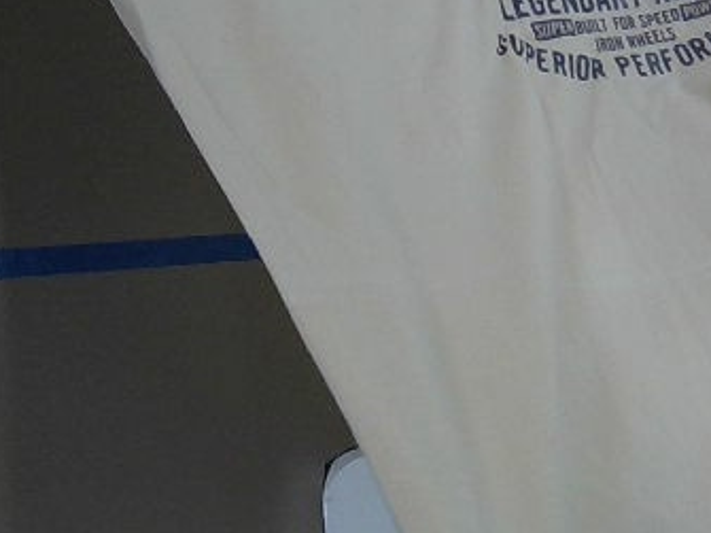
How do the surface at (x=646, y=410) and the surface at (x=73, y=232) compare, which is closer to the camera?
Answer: The surface at (x=646, y=410)
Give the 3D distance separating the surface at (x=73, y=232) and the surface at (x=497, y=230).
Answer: Approx. 6.1 inches
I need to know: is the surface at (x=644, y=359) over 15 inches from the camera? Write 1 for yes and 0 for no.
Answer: 0
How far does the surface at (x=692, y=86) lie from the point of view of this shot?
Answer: Approx. 13.5 inches
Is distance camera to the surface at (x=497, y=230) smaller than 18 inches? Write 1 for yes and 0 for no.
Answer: 1
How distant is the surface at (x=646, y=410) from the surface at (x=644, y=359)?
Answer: Approx. 0.7 inches
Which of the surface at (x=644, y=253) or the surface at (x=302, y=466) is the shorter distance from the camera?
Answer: The surface at (x=644, y=253)
